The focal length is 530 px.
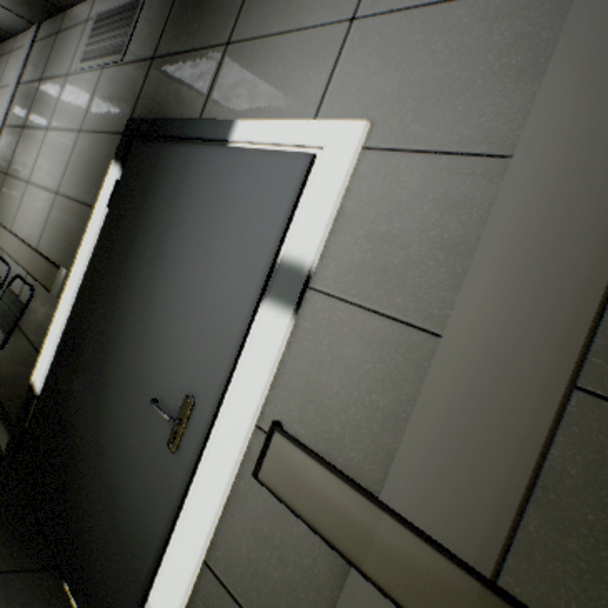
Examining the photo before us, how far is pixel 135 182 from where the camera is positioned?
2751 mm

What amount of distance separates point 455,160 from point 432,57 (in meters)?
0.38

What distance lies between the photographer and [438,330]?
145 cm

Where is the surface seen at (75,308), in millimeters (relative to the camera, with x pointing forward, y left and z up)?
(2886, 1307, -27)

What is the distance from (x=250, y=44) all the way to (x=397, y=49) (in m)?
0.88

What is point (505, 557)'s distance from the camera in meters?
1.23

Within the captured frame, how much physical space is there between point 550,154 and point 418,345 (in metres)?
0.55

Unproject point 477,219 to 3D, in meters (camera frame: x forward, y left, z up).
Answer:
(1.45, -0.43, 0.22)

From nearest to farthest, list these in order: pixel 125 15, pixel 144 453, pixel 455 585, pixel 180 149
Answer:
pixel 455 585
pixel 144 453
pixel 180 149
pixel 125 15

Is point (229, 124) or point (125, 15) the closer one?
point (229, 124)

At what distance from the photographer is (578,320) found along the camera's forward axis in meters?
1.22

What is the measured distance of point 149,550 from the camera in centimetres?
196

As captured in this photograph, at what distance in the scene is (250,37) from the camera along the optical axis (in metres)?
2.37

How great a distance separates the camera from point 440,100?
1.61 meters

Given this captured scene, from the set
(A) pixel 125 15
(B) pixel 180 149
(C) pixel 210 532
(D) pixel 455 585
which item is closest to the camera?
(D) pixel 455 585

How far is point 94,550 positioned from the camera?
2.20 metres

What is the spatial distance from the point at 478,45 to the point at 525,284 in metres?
0.73

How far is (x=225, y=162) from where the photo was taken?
7.28 ft

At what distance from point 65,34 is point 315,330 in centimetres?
442

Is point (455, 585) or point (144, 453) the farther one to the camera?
point (144, 453)

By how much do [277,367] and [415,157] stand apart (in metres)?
0.79

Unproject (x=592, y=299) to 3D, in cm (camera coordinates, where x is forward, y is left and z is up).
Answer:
(121, -58, 2)
